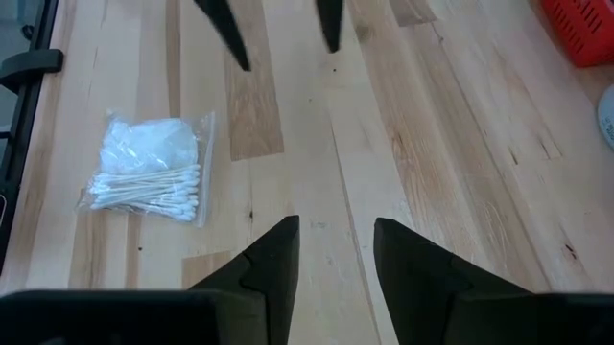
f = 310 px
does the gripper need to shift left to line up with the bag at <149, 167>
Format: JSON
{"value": true}

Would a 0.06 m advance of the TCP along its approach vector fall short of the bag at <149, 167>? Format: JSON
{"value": true}

